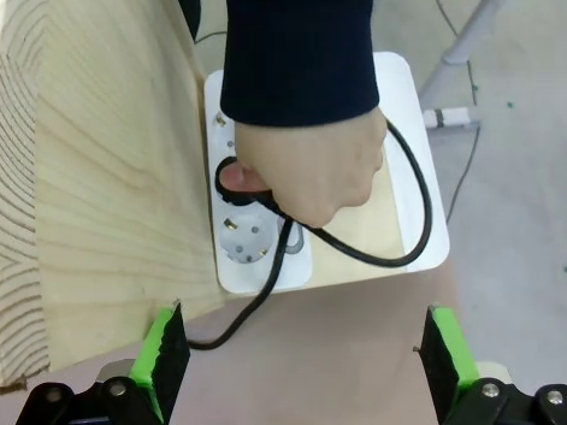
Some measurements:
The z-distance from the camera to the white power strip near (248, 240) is 12.2 inches.
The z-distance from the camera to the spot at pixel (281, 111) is 8.0 inches.
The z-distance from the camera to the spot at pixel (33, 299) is 2.9 inches.
